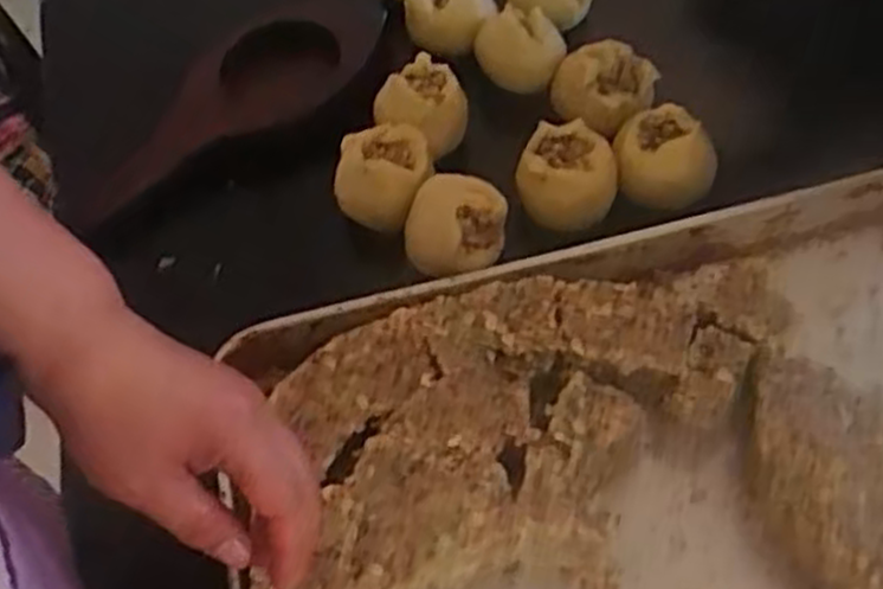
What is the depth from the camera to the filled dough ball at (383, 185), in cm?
69.9
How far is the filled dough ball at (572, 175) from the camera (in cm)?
69.5
